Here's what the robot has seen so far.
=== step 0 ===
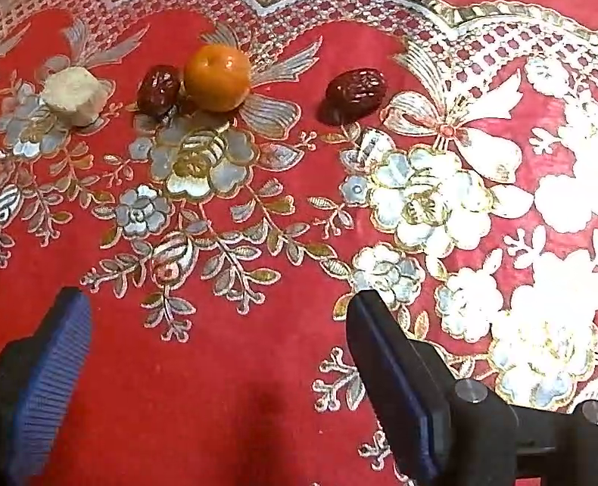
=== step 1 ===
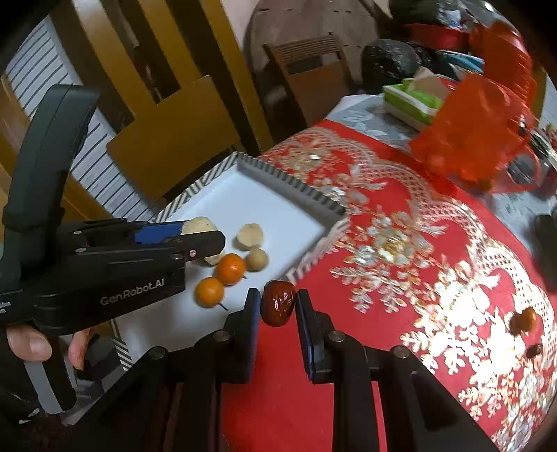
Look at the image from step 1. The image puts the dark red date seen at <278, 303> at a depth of 4.5 inches.
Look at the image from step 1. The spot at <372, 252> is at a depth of 8.9 inches.
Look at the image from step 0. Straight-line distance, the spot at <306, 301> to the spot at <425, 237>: 2.2 inches.
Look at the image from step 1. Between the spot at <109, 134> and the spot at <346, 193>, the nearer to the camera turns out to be the spot at <346, 193>.
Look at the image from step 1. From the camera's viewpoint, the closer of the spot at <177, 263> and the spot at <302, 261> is the spot at <177, 263>.
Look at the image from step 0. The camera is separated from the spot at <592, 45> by 8.3 inches.
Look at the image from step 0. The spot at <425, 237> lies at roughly 7.5 inches from the camera.
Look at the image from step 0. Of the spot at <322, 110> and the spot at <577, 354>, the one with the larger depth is the spot at <322, 110>.
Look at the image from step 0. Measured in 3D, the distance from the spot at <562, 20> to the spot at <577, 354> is 7.2 inches.
